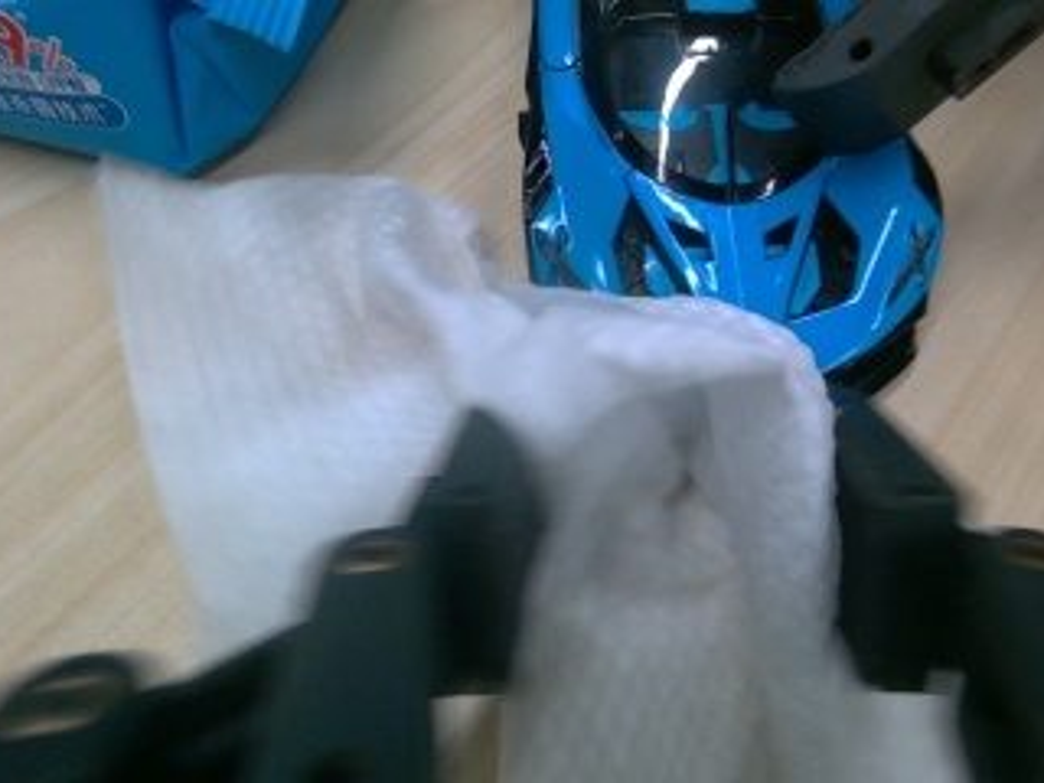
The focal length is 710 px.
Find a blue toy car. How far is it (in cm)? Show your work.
Position in the image: (690, 200)
Edge pixels: (523, 195), (937, 195)
Apparent size = 937 - 523 = 414 px
True size ≈ 6.5 cm
Distance from the camera = focal length * true size / apparent size = 710 * 6.5 / 414 = 11.1 cm
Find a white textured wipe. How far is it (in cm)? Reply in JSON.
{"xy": [324, 324], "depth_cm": 10.1}
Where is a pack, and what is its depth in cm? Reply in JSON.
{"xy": [138, 79], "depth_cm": 11.4}
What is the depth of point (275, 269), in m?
0.10
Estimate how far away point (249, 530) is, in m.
0.09
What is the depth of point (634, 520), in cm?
8.9
